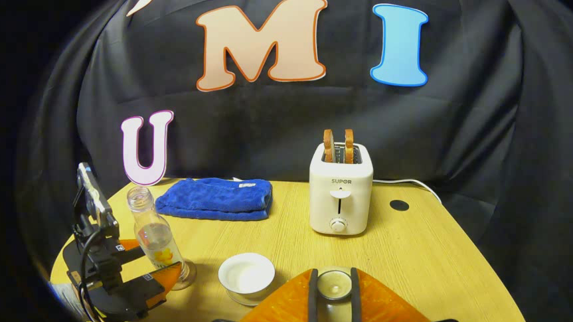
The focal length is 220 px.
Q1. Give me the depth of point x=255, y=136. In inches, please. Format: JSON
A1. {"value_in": 26.5}

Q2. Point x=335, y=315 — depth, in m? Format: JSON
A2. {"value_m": 0.093}

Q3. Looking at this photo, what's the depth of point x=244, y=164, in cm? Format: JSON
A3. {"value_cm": 72.1}

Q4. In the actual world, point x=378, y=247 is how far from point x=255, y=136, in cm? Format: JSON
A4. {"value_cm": 50.6}

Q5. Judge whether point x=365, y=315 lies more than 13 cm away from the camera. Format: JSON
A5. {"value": false}

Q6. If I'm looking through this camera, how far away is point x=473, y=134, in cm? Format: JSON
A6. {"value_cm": 46.0}

